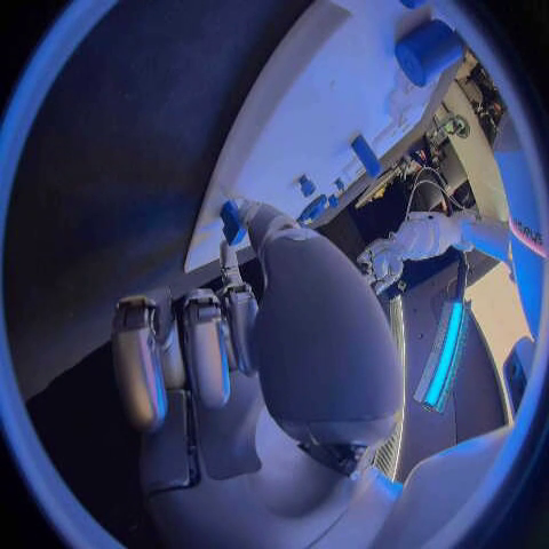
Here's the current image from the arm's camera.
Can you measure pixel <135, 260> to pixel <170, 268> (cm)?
Roughly 5.2cm
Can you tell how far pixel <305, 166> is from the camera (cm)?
Roughly 12.4cm
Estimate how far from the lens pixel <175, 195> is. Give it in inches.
Roughly 3.4in
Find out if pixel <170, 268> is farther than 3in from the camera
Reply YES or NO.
YES
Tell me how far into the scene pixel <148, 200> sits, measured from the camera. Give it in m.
Roughly 0.074m
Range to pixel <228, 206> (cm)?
Roughly 12.0cm
